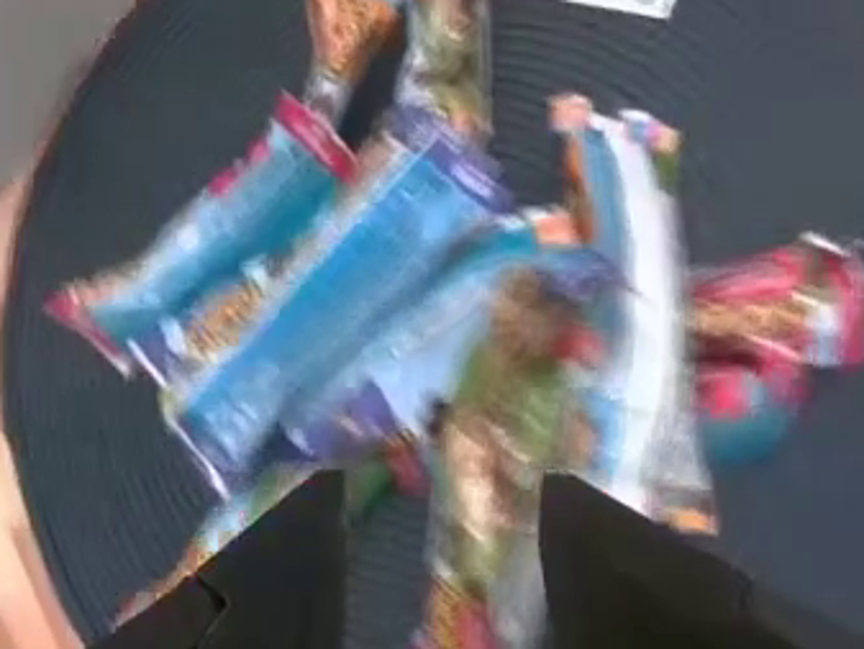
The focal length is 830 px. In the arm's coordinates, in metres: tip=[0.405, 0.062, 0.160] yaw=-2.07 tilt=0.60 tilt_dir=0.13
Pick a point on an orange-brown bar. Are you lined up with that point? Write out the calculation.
Orange-brown bar: pixel (470, 524)
Spot straight below the gripper: (596, 480)
Error right in the picture ≈ -0.030 m
Error up in the picture ≈ -0.012 m
Picture right, in the arm's axes = (cos(yaw), sin(yaw)) = (cos(-2.07), sin(-2.07)) = (-0.479, -0.878)
Picture up, in the arm's axes = (-sin(yaw), cos(yaw)) = (0.878, -0.479)
Move = error right × picture right + error up × picture up = -0.030 × (-0.479, -0.878) + (-0.012) × (0.878, -0.479) = (0.004, 0.032) m
New position = tip + move = (0.405, 0.062) + (0.004, 0.032) = (0.409, 0.094) m
Distance to move = √(0.004² + 0.032²) = 0.032 m
Lined up (within 0.02 m)? 0.032 ≥ 0.02, so no
